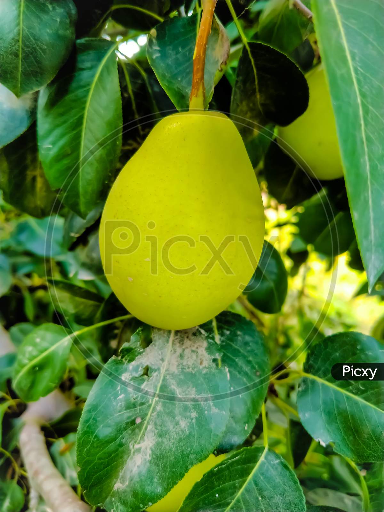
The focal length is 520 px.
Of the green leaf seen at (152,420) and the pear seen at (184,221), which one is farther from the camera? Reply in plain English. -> Between the pear seen at (184,221) and the green leaf seen at (152,420), the object deeper in the scene is the green leaf.
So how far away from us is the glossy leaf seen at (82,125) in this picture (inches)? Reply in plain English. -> The depth of the glossy leaf seen at (82,125) is 9.5 in.
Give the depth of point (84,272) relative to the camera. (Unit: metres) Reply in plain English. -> Relative to the camera, point (84,272) sits at a depth of 0.333 m.
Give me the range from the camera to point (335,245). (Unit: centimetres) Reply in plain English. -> The estimated depth of point (335,245) from the camera is 33.4 cm.
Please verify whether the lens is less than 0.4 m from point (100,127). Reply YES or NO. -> YES.
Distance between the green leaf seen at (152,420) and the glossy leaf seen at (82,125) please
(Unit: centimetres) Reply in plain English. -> Between the green leaf seen at (152,420) and the glossy leaf seen at (82,125), the distance is 14.0 cm.
